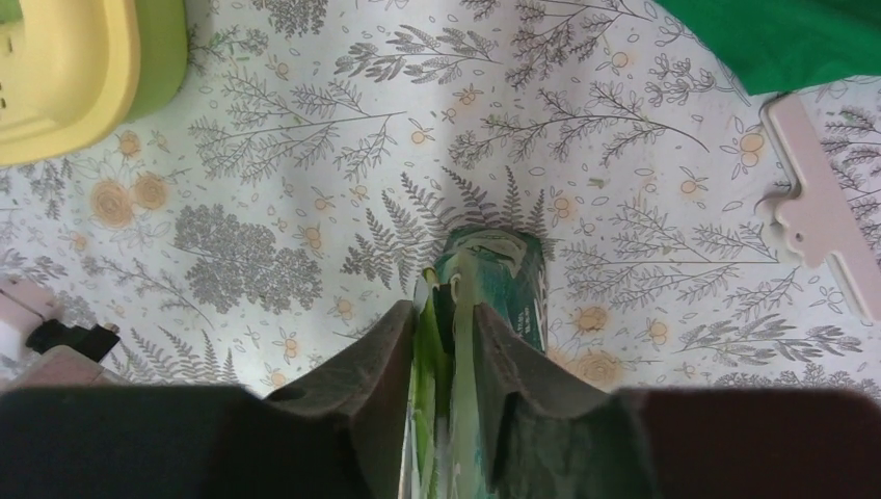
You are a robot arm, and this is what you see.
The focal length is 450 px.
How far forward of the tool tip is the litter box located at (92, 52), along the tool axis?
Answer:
Estimated 5.9 inches.
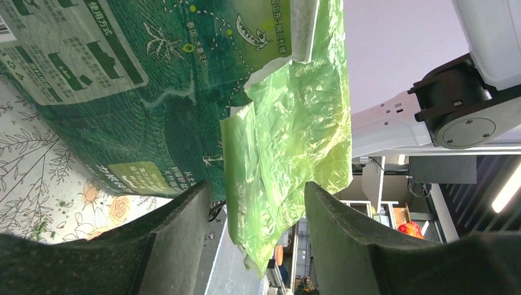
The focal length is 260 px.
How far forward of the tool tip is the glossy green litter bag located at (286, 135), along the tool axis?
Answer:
Estimated 0.9 inches.
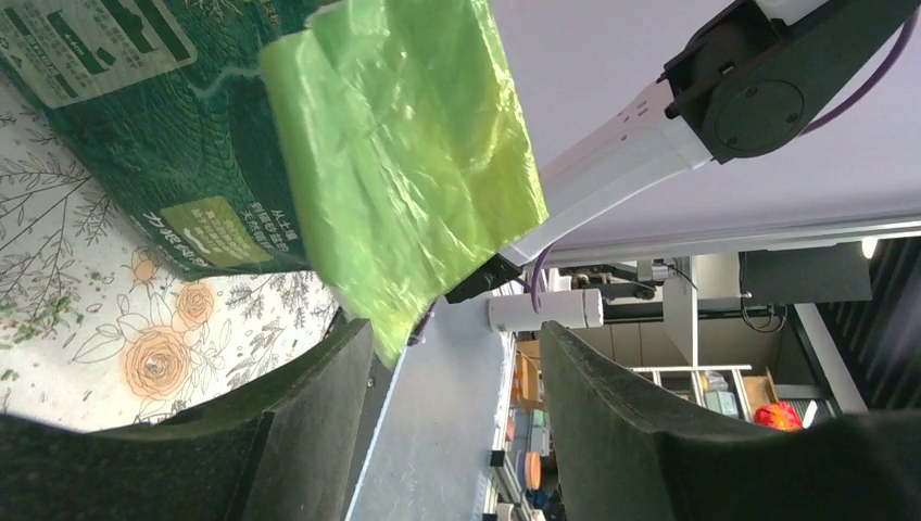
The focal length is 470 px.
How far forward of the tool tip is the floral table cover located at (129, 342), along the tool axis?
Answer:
Estimated 1.8 inches.
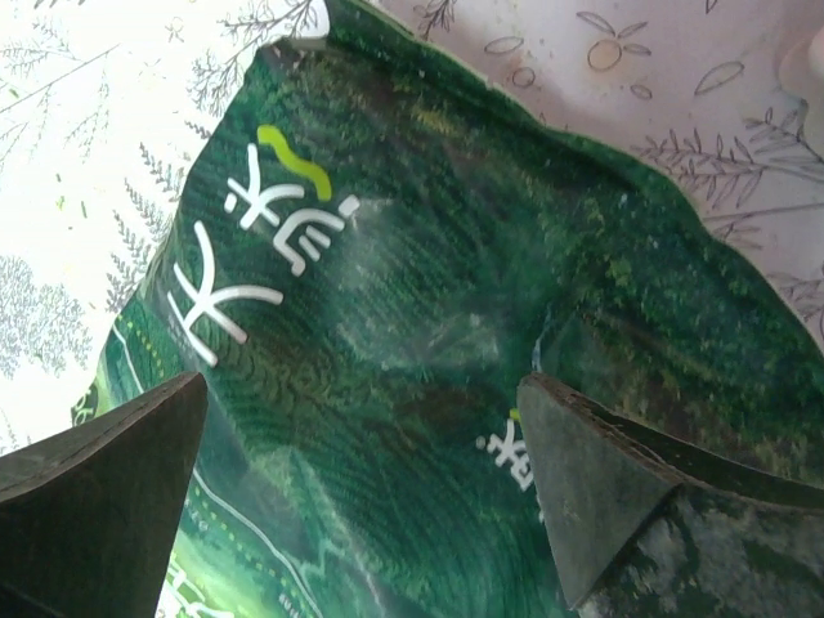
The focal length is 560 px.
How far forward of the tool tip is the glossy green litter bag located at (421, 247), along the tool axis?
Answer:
Estimated 0.9 inches.
